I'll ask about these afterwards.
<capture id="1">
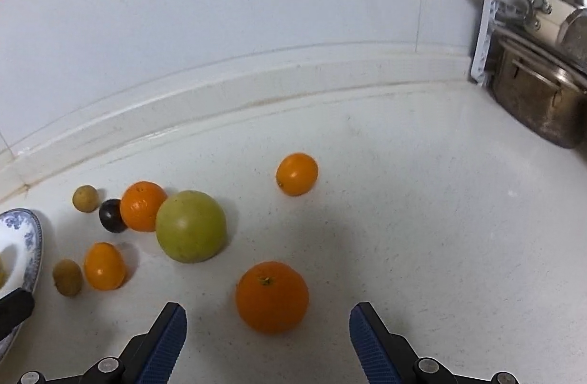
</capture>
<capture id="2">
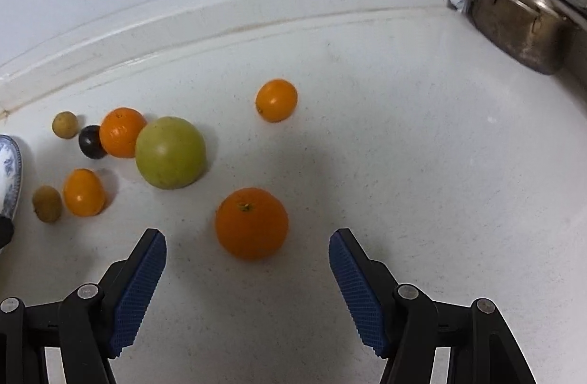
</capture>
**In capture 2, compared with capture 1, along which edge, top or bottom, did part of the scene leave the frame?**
top

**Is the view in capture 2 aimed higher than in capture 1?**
no

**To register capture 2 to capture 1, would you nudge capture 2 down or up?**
down

